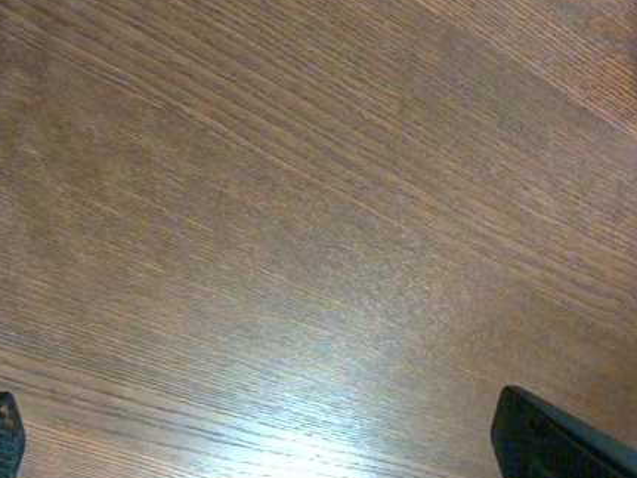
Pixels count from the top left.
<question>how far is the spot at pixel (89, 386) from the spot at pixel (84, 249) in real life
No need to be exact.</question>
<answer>approx. 7 cm</answer>
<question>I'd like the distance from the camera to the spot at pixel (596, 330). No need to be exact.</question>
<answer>approx. 33 cm</answer>
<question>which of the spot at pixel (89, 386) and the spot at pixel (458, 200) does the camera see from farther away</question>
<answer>the spot at pixel (458, 200)</answer>
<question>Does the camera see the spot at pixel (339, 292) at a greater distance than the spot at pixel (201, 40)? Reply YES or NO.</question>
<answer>YES</answer>
